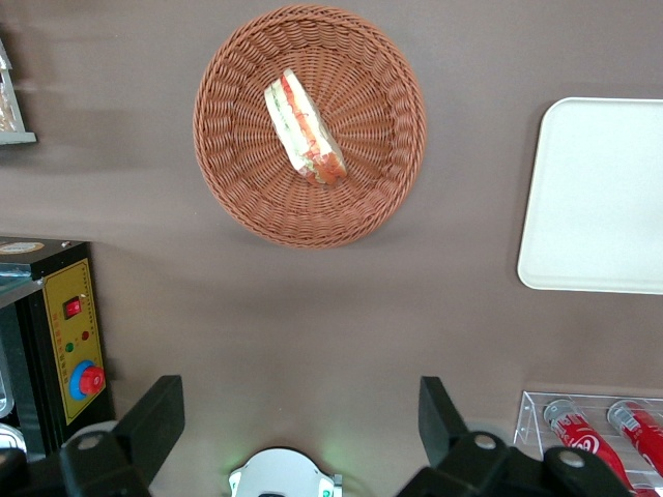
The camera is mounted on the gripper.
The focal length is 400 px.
Who is nearer to the camera, the spot at pixel (199,384) or the spot at pixel (426,75)? -> the spot at pixel (426,75)
Tell me the distance from the viewpoint to the spot at pixel (65,122). -> 567 millimetres
Please tell me the depth of the spot at pixel (449,188) as seen from the camera. -> 564 millimetres
